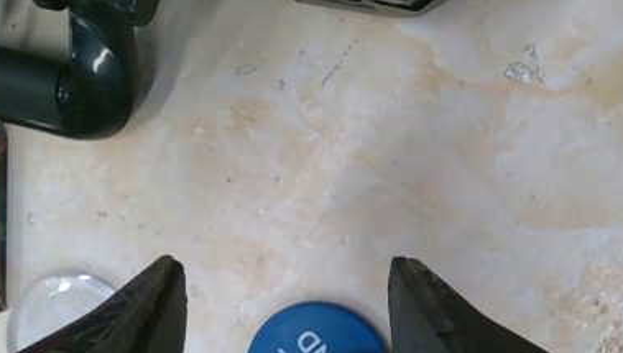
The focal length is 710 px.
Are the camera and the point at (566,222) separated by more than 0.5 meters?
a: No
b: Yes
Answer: a
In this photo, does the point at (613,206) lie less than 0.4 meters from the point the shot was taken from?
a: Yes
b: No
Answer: a
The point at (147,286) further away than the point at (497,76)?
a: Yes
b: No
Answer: b
